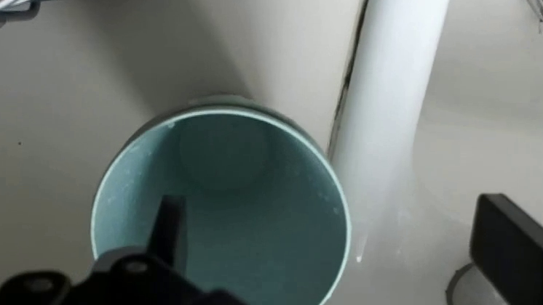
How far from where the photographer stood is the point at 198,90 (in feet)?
1.001

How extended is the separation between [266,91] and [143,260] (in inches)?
7.98

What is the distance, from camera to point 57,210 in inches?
12.44

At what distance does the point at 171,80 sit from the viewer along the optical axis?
30.2 centimetres

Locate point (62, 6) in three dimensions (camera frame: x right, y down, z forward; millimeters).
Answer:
(-115, -81, 287)

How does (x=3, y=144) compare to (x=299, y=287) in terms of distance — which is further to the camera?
(x=3, y=144)

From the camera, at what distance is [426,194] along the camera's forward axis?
334 millimetres

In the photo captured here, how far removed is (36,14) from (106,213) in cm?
14.9

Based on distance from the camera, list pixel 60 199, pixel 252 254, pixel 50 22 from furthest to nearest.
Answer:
pixel 60 199
pixel 50 22
pixel 252 254

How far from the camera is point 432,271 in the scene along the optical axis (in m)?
0.338

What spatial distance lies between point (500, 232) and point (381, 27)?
171 millimetres

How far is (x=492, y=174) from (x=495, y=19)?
0.143 m

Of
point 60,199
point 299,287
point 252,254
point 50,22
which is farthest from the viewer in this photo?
point 60,199

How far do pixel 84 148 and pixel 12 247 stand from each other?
0.263ft

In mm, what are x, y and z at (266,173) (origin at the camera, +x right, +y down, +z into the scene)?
(-3, 12, 300)

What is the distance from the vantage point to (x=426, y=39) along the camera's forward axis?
298 millimetres

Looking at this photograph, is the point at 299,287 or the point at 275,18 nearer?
the point at 299,287

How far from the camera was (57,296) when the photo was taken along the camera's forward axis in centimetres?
10.1

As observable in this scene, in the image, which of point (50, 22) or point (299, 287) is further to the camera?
point (50, 22)

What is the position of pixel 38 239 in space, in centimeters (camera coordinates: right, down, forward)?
(-14.4, 5.4, 32.0)

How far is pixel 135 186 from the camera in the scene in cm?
21.9

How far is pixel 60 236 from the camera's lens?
12.60 inches

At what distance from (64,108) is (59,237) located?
0.267ft
